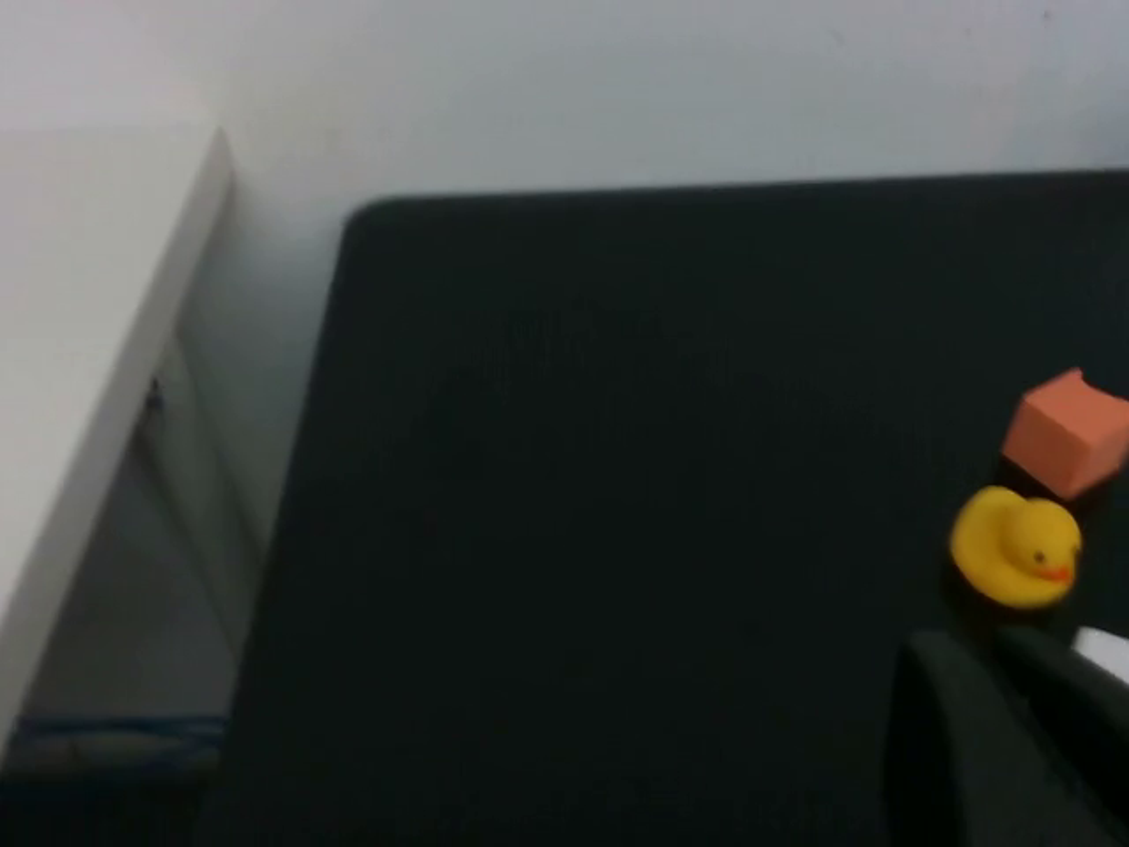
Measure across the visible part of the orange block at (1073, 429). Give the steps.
Physical size ≈ 5.1 cm
Endpoints: (1039, 481), (1100, 390)
Apparent size = √((1100 − 1039)² + (481 − 390)²) = 110 px
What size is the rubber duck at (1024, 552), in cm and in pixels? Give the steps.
Physical size ≈ 5.2 cm
Endpoints: (953, 532), (1074, 566)
Apparent size = √((1074 − 953)² + (566 − 532)²) = 126 px
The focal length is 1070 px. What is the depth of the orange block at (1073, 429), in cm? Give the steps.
Distance = focal length × physical size ÷ apparent size = 1070 × 5.1 ÷ 110 = 49.6 cm
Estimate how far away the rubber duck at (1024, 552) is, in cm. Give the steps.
Distance = focal length × physical size ÷ apparent size = 1070 × 5.2 ÷ 126 = 44.2 cm
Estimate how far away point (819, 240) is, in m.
0.68
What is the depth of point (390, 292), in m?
0.65
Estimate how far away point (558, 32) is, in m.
0.66
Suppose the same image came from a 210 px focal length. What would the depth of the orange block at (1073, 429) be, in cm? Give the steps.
Distance = focal length × physical size ÷ apparent size = 210 × 5.1 ÷ 110 = 9.7 cm
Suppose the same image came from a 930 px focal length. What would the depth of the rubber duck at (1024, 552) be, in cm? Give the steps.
Distance = focal length × physical size ÷ apparent size = 930 × 5.2 ÷ 126 = 38.4 cm
